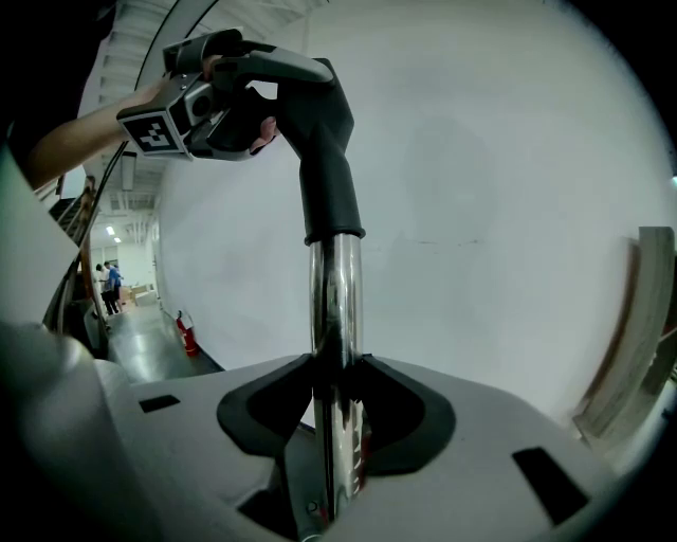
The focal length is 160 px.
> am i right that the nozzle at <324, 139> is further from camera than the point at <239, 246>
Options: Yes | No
No
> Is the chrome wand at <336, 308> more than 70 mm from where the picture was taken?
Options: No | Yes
Yes
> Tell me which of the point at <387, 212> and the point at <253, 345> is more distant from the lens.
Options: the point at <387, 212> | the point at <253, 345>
the point at <253, 345>
